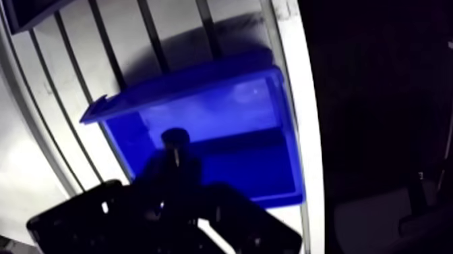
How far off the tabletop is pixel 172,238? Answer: 6.3 in
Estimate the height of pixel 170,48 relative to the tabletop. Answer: 0.0 in
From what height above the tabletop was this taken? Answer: 8.3 in
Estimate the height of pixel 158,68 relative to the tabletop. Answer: 0.0 in
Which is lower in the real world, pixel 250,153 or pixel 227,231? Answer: pixel 250,153
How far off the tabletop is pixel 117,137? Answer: 1.3 in
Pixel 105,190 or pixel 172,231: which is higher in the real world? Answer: pixel 172,231
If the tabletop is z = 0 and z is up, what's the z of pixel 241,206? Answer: 5.1 in
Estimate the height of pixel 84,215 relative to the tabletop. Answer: 5.8 in
